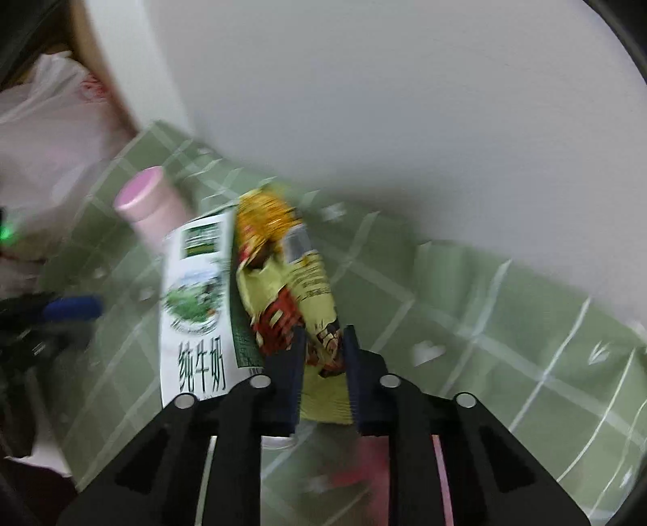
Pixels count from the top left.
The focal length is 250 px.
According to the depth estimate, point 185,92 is 0.164m from the camera.
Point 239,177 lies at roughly 0.201m from the camera.
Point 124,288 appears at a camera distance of 0.175m.
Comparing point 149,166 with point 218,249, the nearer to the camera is point 218,249.
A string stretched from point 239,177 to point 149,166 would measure 0.104m.
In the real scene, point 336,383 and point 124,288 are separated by 0.205m, point to point.
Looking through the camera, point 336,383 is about 0.102m away.
